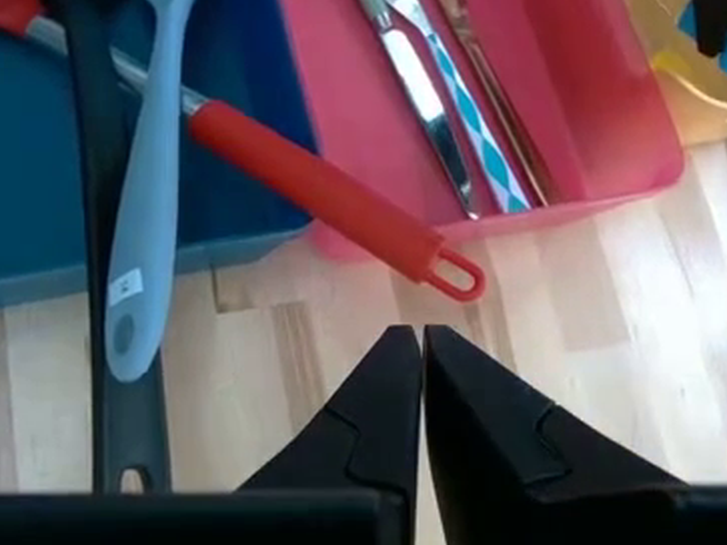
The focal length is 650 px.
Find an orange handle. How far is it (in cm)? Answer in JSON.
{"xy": [277, 161], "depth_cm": 25.0}
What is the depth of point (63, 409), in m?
0.269
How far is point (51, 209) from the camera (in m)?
0.289
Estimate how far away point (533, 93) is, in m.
0.387
